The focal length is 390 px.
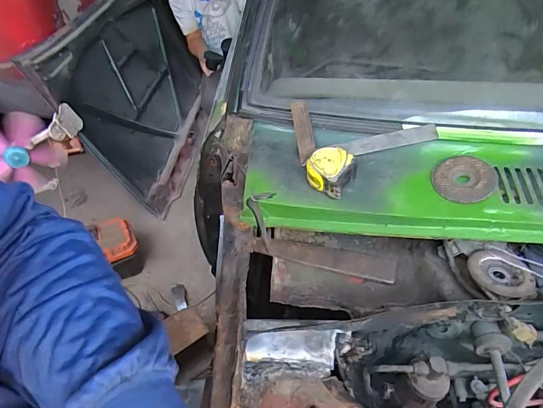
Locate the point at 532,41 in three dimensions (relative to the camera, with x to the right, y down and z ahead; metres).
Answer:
(0.387, -0.241, 0.585)

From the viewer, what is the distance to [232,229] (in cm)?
58.7

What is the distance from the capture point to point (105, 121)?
1661mm

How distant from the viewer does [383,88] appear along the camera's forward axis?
0.718m

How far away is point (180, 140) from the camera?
2.151 metres

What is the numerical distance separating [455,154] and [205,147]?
1.441 feet

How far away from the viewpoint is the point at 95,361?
0.255 m

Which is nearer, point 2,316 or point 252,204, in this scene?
point 2,316

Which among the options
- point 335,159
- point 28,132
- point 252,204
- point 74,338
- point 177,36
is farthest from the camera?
point 177,36

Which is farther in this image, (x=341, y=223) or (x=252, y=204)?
(x=341, y=223)

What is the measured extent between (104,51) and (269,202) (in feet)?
4.889

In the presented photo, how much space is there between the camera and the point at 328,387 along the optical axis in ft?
1.588

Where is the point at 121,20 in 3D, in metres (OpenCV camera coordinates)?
(-0.664, -0.811, 1.723)

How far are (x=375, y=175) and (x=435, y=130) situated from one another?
0.119 meters

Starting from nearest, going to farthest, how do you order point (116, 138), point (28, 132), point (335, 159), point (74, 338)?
point (74, 338) < point (335, 159) < point (28, 132) < point (116, 138)

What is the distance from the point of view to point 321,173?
548 mm

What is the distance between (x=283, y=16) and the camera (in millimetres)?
712

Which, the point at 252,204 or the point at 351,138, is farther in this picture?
the point at 351,138

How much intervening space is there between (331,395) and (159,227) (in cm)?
153.7

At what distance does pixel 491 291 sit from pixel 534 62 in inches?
13.96

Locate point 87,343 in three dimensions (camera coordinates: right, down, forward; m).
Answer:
(-0.126, 0.095, 0.264)

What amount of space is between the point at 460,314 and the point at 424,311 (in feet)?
0.194

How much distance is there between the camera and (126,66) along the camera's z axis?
179.3cm
